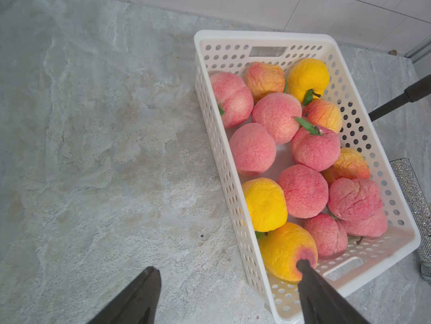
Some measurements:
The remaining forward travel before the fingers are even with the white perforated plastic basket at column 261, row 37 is 254 mm.
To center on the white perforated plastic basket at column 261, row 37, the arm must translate right.
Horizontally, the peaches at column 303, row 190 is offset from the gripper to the right.
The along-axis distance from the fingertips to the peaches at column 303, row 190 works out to 137 mm.
